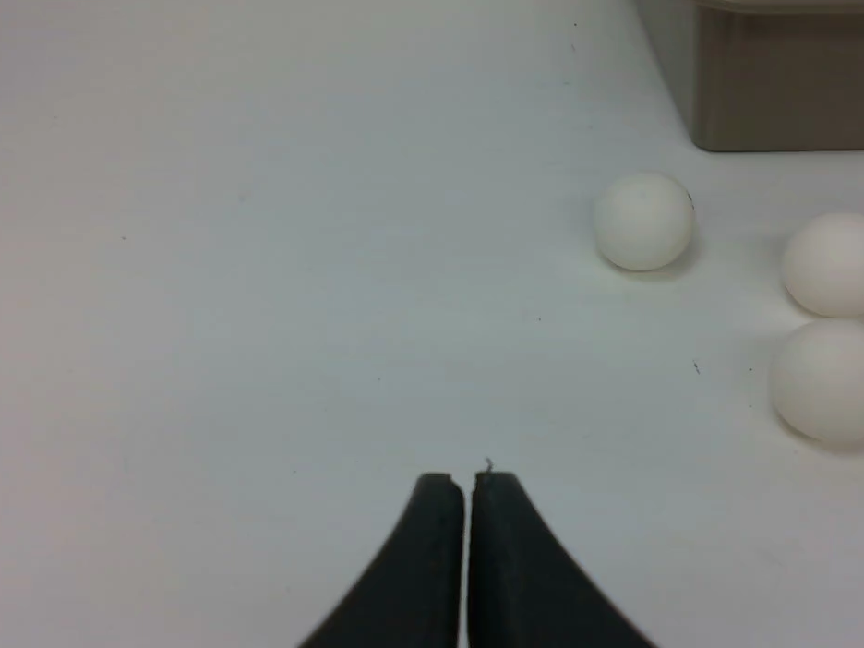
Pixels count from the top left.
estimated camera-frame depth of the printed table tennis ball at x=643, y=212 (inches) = 13
